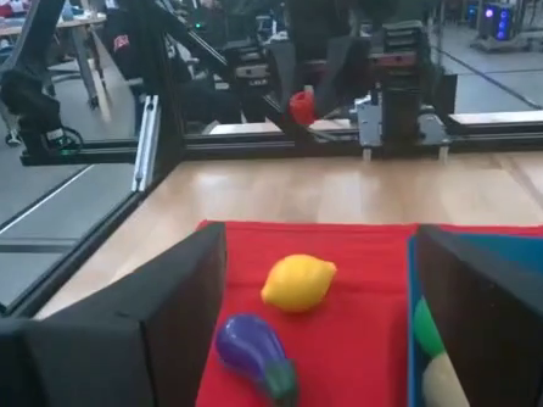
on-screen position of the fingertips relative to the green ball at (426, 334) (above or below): above
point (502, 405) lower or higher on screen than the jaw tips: lower
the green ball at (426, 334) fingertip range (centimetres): 16.6
